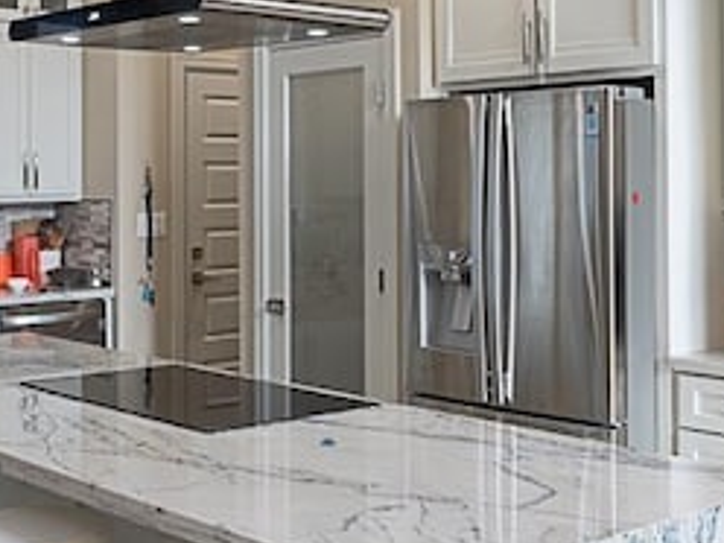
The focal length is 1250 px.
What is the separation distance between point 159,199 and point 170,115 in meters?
0.45

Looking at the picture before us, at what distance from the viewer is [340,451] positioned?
8.04ft

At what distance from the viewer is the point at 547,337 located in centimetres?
404

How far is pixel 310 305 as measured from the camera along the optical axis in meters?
4.97

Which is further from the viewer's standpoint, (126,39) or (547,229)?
(547,229)

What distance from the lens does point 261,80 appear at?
16.7 ft

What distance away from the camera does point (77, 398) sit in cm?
301

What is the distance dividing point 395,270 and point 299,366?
0.67m

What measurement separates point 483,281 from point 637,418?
650 mm

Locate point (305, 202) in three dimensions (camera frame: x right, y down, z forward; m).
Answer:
(-0.23, -0.28, 4.97)

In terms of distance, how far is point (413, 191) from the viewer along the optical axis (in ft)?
14.4

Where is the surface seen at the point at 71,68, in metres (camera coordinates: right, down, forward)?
(-1.49, -1.04, 6.28)

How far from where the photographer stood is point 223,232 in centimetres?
671

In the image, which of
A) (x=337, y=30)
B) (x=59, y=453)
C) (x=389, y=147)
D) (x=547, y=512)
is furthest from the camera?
(x=389, y=147)

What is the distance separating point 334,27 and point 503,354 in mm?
1481

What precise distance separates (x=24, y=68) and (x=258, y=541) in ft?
15.4

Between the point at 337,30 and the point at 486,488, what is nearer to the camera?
the point at 486,488

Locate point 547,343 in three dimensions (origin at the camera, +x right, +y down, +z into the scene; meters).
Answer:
(0.58, 0.22, 4.04)

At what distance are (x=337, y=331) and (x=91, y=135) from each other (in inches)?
85.2

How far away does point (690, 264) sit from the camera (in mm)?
3948

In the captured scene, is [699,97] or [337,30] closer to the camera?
[337,30]

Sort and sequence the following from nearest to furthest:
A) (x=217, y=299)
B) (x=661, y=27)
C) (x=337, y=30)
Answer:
(x=337, y=30)
(x=661, y=27)
(x=217, y=299)

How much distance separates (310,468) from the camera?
7.54 ft
